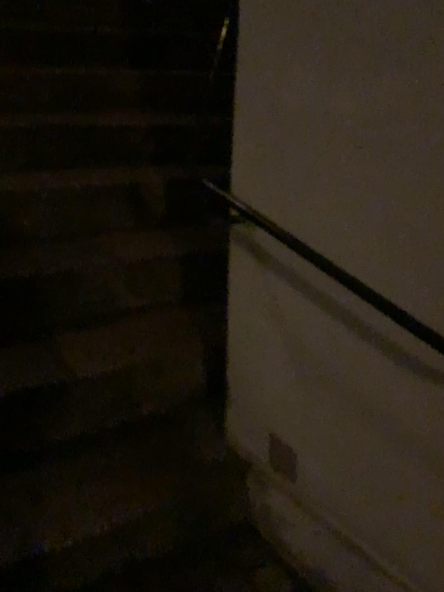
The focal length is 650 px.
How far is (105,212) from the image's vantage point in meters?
2.31

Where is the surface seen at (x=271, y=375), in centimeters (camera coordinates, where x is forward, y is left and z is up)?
(155, -12, -19)

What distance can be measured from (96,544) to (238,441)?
440 millimetres

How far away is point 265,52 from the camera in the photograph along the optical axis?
1.36 meters

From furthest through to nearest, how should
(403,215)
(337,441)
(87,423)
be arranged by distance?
(87,423), (337,441), (403,215)

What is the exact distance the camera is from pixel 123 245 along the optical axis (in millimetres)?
2198

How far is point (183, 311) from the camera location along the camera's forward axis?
2.15 metres

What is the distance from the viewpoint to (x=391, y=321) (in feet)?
3.53

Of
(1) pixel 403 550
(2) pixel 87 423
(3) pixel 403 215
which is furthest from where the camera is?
(2) pixel 87 423

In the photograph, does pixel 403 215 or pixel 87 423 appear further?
pixel 87 423

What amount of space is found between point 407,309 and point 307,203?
0.31 metres

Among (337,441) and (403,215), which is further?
(337,441)

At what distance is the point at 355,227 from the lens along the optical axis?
1.25 m

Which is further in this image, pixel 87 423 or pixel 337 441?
pixel 87 423

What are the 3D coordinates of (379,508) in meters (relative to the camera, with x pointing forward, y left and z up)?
(1.34, -0.32, -0.43)

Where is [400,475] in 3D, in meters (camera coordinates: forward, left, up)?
(1.28, -0.35, -0.35)

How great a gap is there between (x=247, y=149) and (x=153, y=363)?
72cm

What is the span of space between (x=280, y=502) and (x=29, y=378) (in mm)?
724

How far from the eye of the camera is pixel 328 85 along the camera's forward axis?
4.04ft

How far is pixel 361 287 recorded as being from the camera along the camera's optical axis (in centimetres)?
109

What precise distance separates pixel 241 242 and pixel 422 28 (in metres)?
0.66

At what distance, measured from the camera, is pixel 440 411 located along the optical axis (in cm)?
117

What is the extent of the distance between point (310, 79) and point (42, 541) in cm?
113
